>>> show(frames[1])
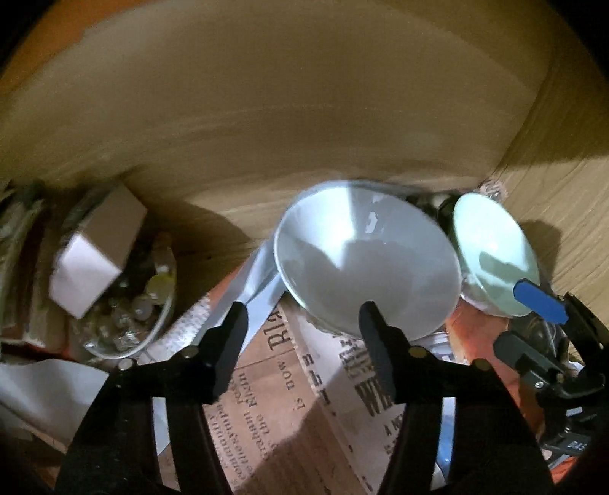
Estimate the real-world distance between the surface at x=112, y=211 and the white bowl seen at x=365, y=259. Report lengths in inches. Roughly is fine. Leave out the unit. 8
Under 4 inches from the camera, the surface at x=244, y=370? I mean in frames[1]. nope
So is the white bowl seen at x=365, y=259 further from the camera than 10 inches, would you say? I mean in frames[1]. nope
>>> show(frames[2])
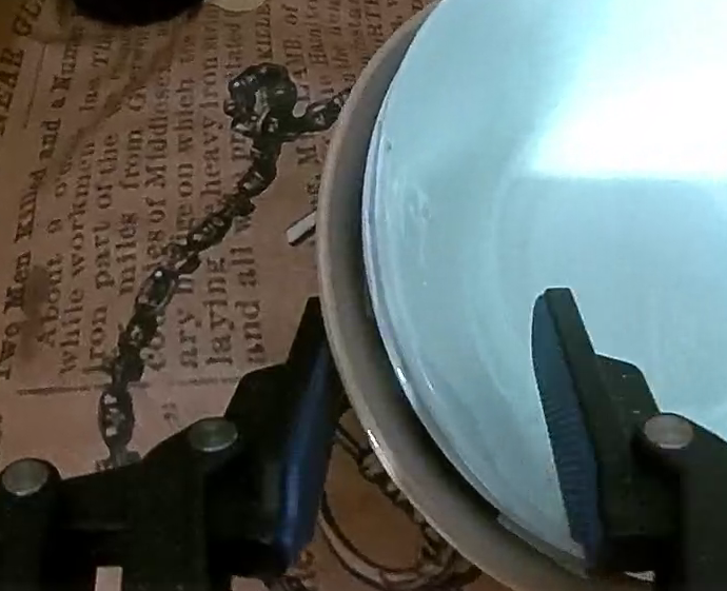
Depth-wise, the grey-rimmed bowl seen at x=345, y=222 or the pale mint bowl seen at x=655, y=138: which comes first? grey-rimmed bowl
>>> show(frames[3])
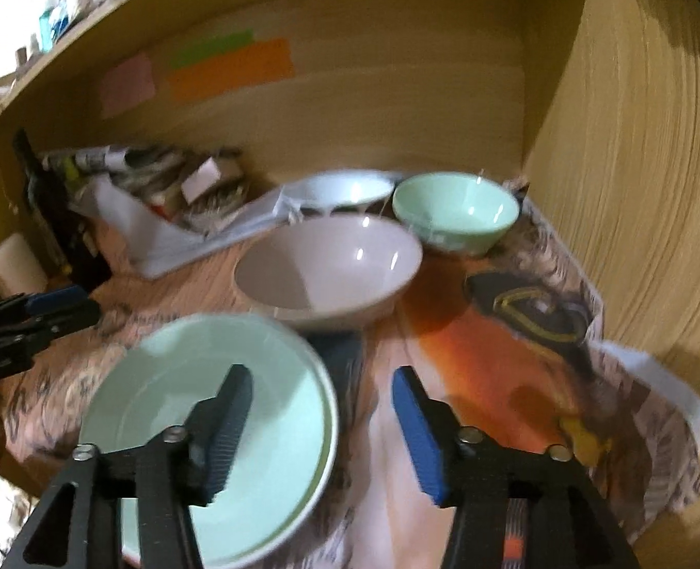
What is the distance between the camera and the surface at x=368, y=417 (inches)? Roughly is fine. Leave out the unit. 7
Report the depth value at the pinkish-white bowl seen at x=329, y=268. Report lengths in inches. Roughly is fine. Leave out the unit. 12
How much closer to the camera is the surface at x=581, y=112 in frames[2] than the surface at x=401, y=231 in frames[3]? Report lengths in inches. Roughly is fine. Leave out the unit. 5
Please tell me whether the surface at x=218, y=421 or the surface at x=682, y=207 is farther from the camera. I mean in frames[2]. surface at x=682, y=207
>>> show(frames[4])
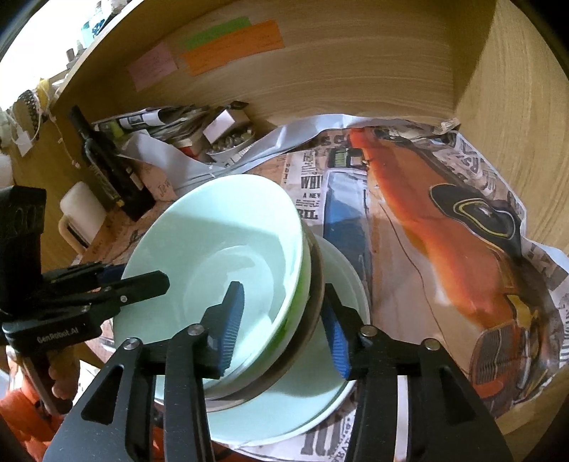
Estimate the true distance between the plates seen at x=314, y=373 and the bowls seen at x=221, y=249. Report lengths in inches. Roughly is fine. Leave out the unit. 4
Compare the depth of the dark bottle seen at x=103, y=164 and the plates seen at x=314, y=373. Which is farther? dark bottle
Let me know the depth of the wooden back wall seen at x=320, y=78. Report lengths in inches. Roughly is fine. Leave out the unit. 12
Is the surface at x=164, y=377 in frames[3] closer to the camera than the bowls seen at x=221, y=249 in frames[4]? nope
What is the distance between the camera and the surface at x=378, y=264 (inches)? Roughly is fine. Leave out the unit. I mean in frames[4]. 7
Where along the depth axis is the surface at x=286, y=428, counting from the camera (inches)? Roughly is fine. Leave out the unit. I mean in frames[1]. 5
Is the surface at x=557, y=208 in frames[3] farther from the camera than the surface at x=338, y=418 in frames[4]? yep
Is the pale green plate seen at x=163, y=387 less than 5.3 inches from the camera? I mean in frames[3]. nope
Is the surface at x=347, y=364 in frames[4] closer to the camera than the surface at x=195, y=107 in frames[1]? yep
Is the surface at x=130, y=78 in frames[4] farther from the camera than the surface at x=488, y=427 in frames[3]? yep
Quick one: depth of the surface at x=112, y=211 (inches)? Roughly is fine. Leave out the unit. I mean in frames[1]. 4
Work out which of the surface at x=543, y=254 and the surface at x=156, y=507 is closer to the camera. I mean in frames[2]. surface at x=156, y=507
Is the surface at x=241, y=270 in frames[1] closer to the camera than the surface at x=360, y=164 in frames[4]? yep
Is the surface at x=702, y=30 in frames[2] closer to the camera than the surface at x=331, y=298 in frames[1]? yep
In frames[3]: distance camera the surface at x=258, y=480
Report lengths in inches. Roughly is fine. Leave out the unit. 6
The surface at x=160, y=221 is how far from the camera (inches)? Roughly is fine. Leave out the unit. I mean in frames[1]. 6
